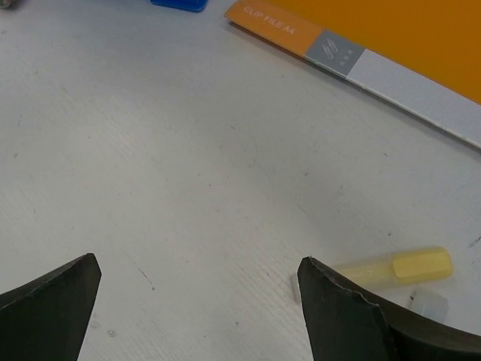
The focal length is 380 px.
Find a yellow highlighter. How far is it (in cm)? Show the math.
Pixel: (396, 269)
Endpoints: (390, 254), (396, 287)
Span in pixels = √((396 − 390)² + (287 − 254)²) = 34 px
Actual span ≈ 2.5 cm
Distance = focal length × actual span / span in pixels = 380 × 2.5 / 34 = 27.9 cm
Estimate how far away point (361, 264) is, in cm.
29.2
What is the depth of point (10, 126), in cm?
35.8
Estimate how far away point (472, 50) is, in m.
0.321
